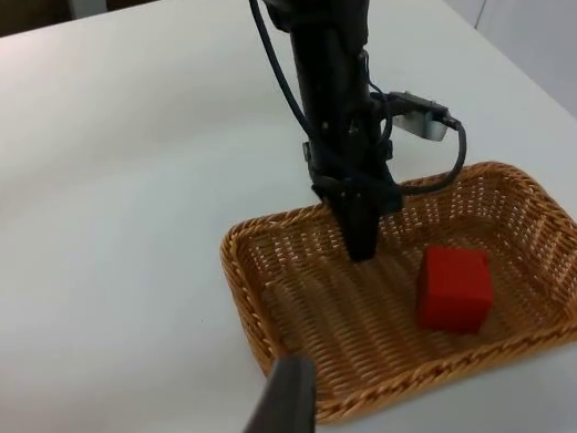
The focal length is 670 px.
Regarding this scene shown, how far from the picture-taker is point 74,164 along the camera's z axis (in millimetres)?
679

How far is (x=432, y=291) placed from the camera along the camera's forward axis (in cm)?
54.2

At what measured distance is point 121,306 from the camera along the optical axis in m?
0.583

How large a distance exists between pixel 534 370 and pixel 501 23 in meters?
0.456

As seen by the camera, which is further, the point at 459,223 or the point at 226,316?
the point at 459,223

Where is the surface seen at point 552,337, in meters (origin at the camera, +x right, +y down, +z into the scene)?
(0.204, 0.094, 0.529)

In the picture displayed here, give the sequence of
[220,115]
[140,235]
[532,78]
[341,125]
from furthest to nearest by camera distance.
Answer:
[532,78]
[220,115]
[140,235]
[341,125]

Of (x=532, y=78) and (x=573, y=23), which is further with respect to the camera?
(x=532, y=78)

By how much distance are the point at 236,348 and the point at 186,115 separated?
288 millimetres

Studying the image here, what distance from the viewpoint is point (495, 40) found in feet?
2.829

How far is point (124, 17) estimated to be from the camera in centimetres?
83.7

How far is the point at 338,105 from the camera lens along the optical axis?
1.710 ft

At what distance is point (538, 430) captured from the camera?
1.803 feet

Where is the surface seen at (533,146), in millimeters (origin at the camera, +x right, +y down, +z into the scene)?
(271, -78, 758)

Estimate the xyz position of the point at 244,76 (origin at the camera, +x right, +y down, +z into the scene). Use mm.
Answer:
(-52, -163, 788)

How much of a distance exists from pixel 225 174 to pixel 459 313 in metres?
0.274

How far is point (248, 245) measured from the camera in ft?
1.878

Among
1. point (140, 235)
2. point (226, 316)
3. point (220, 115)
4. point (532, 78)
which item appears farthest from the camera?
point (532, 78)

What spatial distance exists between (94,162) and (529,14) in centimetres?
52.3

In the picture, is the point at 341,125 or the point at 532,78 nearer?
the point at 341,125

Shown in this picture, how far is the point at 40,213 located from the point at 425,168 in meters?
0.392

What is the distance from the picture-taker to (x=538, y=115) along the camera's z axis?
2.598ft

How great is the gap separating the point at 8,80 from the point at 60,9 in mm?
1394
